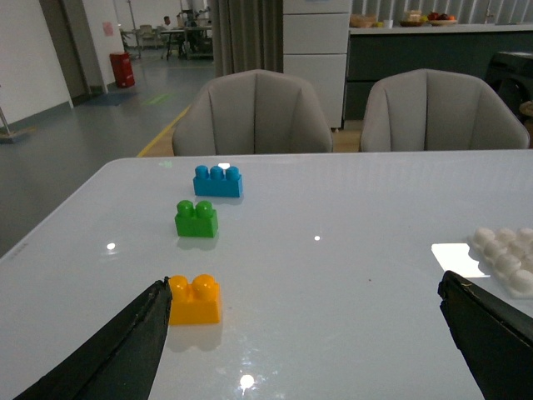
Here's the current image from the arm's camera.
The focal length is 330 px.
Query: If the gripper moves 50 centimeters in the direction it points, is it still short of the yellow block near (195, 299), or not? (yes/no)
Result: no
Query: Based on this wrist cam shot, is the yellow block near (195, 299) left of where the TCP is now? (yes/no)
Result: yes
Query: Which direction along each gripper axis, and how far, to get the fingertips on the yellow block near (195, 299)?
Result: 9.1 centimeters to the left; 21.8 centimeters down; 20.1 centimeters forward
